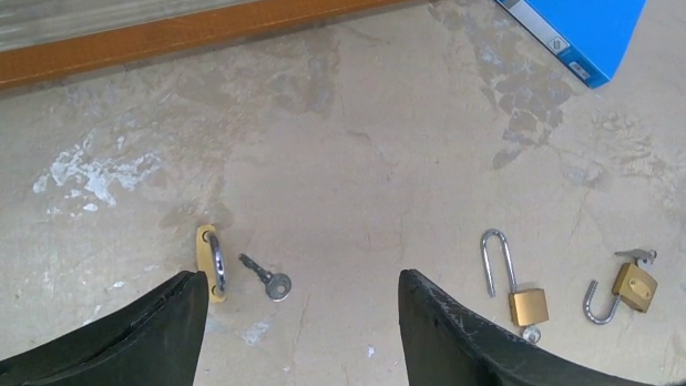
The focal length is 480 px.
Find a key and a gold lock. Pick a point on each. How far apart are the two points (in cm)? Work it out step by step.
Key: at (278, 284), depth ≈ 33.7 cm
Gold lock: at (634, 287), depth ≈ 42.1 cm
Difference in the image plane ≈ 30.9 cm
Depth difference = 42.1 − 33.7 = 8.4 cm
Distance = √(difference in the image plane² + depth difference²) = √(30.9² + 8.4²) = 32.0 cm
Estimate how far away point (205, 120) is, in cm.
33.3
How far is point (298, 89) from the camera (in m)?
0.355
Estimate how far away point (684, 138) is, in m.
0.472
